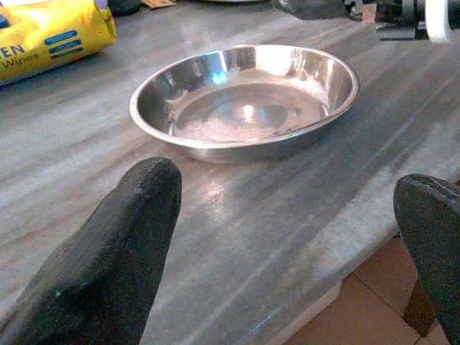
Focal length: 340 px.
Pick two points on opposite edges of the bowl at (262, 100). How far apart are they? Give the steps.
Physical size ~ 14.3 cm
Endpoints: (131, 116), (359, 90)
Size in pixels = sqrt((359 - 131)**2 + (116 - 90)**2) = 229 px
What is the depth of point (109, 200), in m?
0.07
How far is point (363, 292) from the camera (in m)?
0.88
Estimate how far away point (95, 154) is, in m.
0.23
